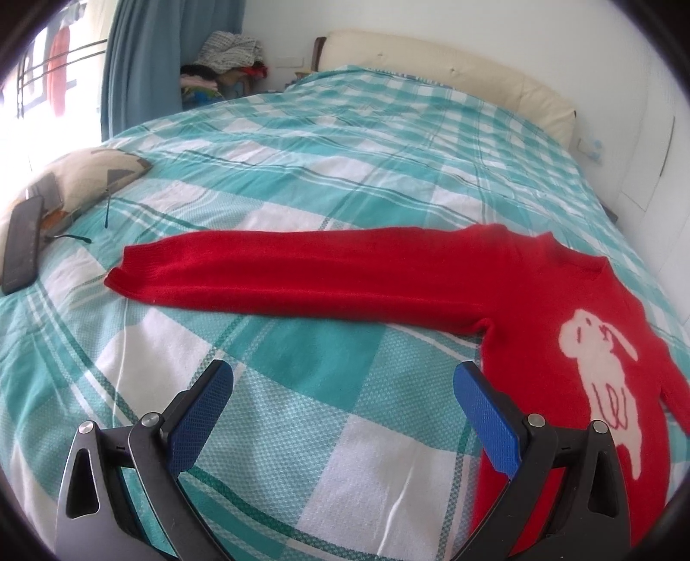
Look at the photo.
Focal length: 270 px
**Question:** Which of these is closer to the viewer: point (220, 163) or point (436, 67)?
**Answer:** point (220, 163)

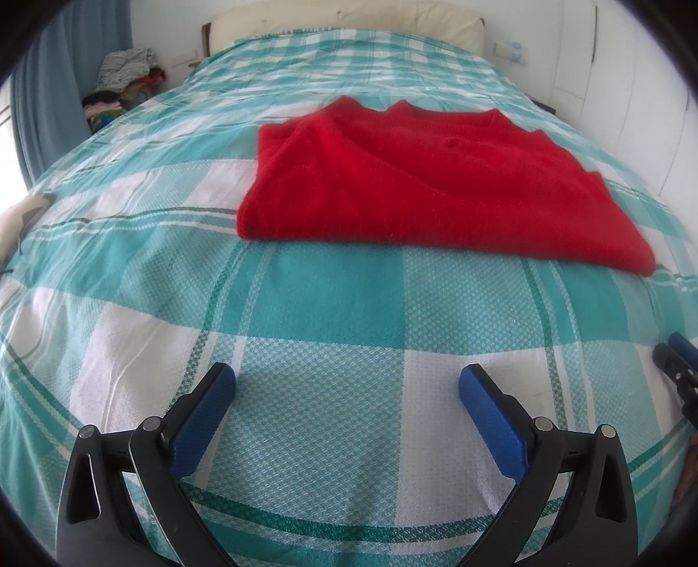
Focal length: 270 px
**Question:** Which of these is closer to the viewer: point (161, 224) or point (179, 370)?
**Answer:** point (179, 370)

